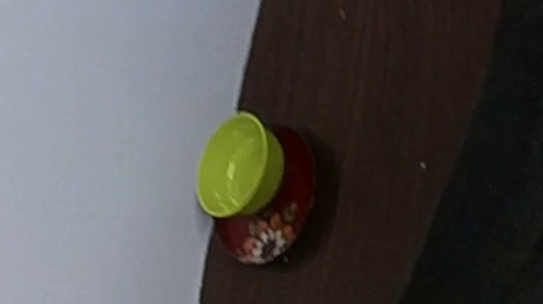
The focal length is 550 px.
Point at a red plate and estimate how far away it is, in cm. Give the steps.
Position in the image: (257, 239)
Endpoints: (239, 258), (307, 141)
Size in the image = √((307 − 239)² + (258 − 141)²) = 135 px
Physical size ≈ 14.9 cm
Distance from the camera = focal length × physical size / size in the image = 550 × 14.9 / 135 = 60.7 cm
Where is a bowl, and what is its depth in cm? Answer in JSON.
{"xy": [242, 159], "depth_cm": 61.4}
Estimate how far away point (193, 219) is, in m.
0.64
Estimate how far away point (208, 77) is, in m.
0.68
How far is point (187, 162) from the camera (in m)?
0.65
